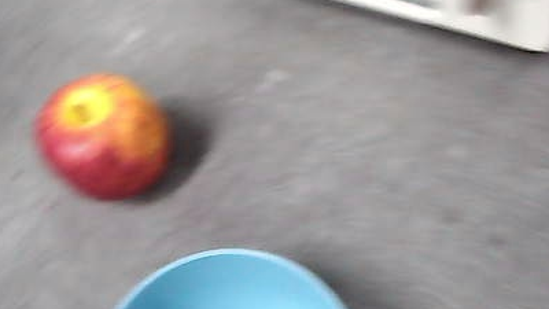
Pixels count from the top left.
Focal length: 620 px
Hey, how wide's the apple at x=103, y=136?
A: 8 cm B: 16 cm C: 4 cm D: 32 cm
A
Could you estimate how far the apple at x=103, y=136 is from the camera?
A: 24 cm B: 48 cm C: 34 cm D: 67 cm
C
